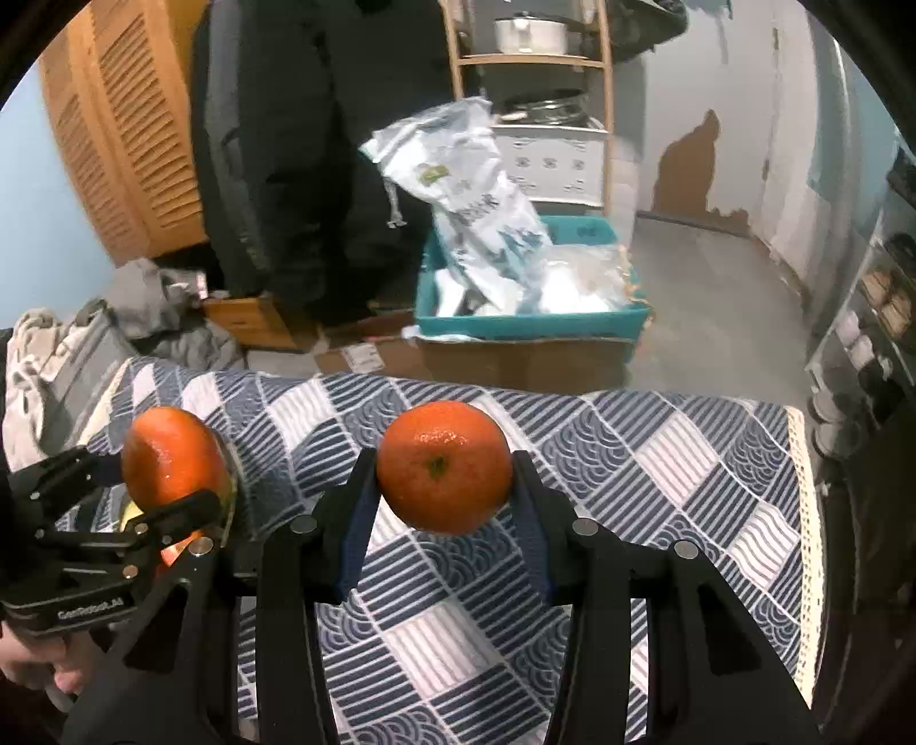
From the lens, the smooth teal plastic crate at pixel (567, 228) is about 62 cm away.
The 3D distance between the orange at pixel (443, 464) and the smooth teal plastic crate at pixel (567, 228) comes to 65 cm.
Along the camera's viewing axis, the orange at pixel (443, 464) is 10 cm out.
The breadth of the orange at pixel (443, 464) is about 4 cm.
